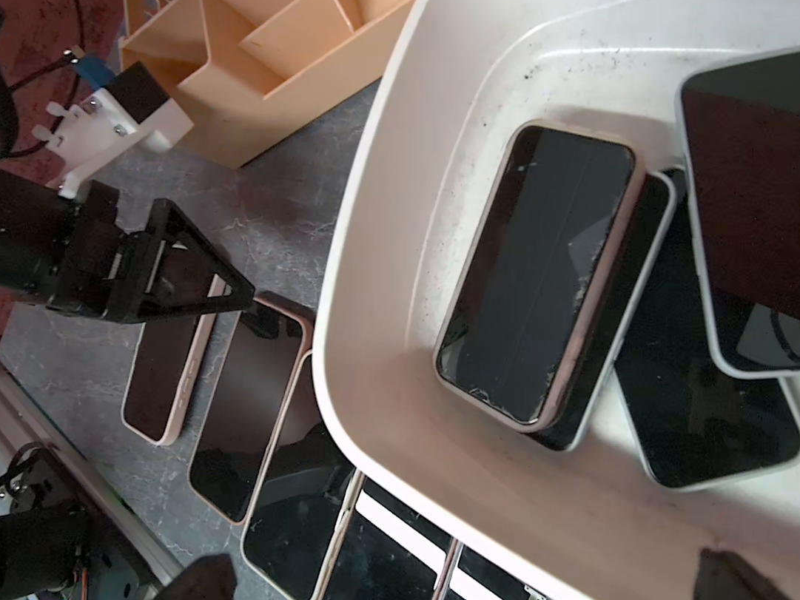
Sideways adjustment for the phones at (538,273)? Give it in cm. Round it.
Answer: Just about 4 cm to the right.
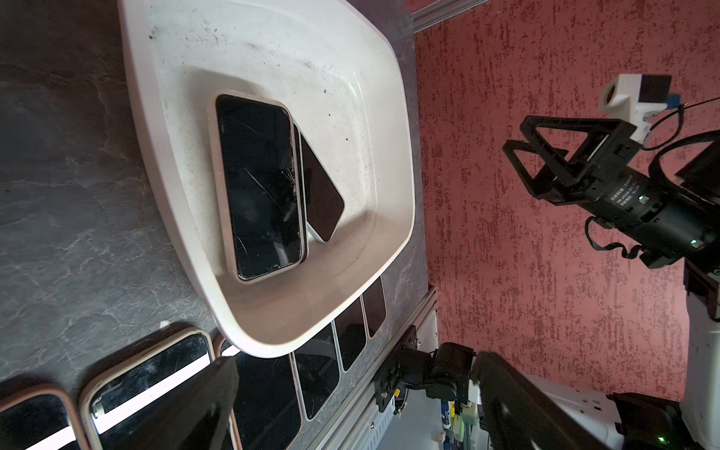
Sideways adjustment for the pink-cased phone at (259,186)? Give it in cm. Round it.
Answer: Just about 9 cm to the left.
